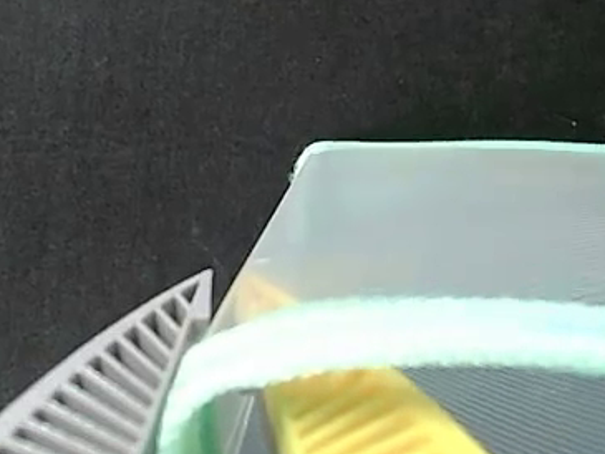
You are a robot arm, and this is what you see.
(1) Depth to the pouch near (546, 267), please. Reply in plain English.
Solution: 202 millimetres or so.
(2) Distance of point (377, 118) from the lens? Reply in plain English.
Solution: Approximately 222 millimetres.
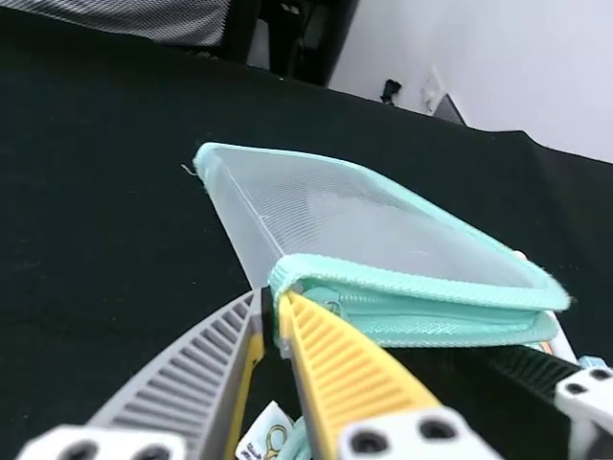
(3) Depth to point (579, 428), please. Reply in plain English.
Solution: 119 millimetres or so.
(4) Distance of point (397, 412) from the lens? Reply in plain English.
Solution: Approximately 78 millimetres.
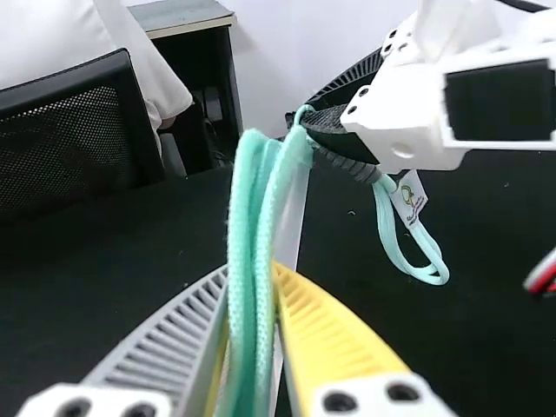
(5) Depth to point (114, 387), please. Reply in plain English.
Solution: 77 millimetres or so.
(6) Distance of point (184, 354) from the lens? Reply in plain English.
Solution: Approximately 87 millimetres.
